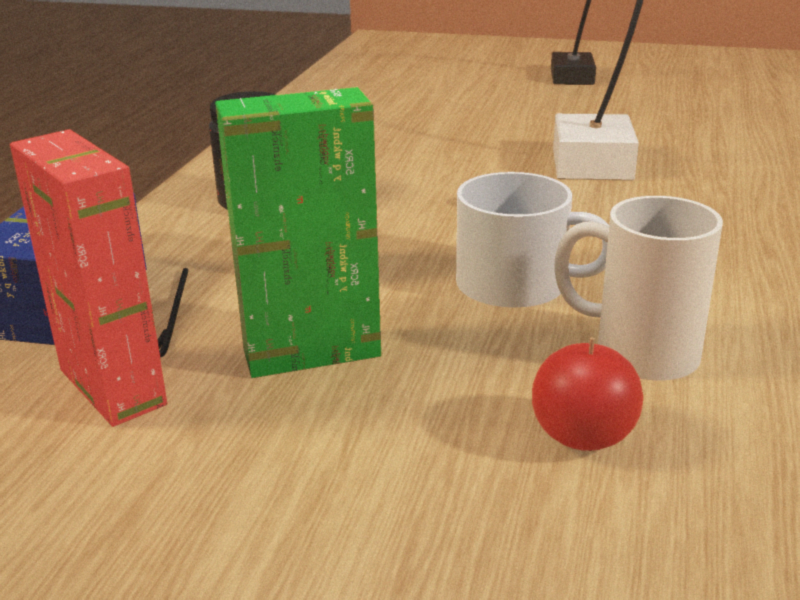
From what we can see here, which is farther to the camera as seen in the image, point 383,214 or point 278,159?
point 383,214

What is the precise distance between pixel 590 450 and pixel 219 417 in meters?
0.231

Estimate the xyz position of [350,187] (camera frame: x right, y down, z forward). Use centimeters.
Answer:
(-3.1, -7.1, 60.2)

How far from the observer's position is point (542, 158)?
3.287ft

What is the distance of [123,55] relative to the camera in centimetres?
458.1

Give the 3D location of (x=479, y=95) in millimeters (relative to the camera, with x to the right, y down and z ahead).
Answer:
(99, -255, 1198)

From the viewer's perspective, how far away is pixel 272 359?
64.5cm

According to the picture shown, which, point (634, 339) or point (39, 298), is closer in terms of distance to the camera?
point (634, 339)

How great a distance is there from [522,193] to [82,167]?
359mm

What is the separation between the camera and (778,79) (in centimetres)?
123.6

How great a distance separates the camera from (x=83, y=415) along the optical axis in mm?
614

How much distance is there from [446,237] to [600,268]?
0.530 ft

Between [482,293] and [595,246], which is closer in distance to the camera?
[482,293]

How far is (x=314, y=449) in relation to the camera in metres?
0.579

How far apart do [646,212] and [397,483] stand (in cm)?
25.6

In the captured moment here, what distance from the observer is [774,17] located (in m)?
1.347

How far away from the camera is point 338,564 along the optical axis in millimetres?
495
